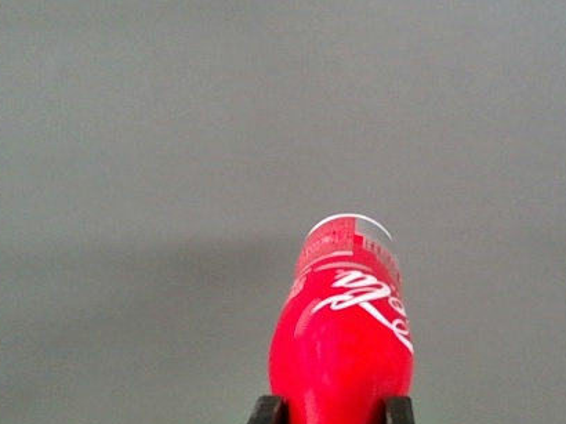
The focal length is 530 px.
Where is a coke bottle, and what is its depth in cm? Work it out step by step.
Pixel: (341, 352)
Endpoints: (273, 392), (404, 394)
Span in pixels = √((404 - 273)² + (394 - 392)²) = 131 px
Actual span ≈ 4.1 cm
Depth = focal length × actual span / span in pixels = 530 × 4.1 / 131 = 16.6 cm
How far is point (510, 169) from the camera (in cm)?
58.3
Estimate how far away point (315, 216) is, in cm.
58.3
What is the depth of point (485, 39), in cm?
53.6
